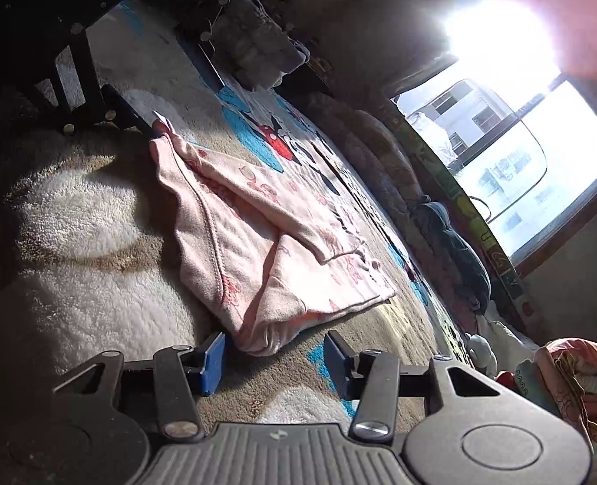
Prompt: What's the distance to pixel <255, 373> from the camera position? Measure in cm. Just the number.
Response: 15.2

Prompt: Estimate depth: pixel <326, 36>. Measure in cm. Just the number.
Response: 200.1

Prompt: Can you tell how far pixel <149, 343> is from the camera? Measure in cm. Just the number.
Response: 11.6

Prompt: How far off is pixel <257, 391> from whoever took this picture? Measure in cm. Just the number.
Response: 14.4

